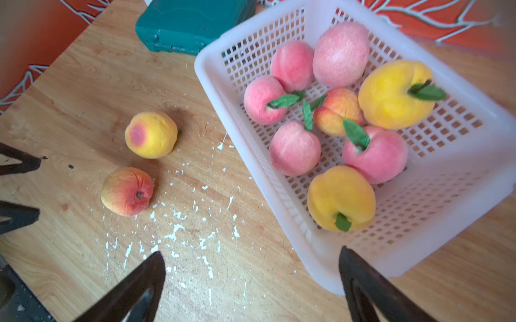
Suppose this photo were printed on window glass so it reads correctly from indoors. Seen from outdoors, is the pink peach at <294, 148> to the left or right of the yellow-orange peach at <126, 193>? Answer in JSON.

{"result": "left"}

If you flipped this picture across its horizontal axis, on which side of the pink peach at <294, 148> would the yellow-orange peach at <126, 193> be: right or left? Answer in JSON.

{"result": "left"}

